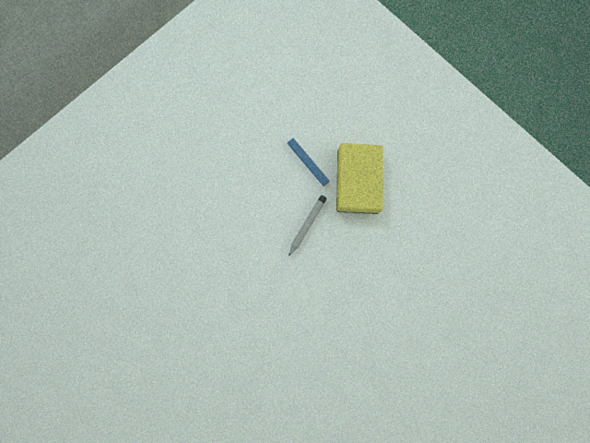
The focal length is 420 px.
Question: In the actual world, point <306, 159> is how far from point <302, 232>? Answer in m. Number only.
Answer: 0.113

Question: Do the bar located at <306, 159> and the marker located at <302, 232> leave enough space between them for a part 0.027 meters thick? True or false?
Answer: false

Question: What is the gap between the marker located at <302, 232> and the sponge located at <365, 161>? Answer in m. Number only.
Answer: 0.015

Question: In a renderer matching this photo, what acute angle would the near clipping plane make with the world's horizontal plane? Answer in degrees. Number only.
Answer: 11

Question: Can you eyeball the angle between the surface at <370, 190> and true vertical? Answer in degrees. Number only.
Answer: 90

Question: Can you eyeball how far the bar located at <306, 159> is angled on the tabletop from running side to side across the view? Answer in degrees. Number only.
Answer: 51

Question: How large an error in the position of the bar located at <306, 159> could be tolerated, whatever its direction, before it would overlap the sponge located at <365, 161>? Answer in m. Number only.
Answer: 0.012

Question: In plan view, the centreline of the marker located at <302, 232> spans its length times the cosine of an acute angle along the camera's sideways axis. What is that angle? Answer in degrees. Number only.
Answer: 59

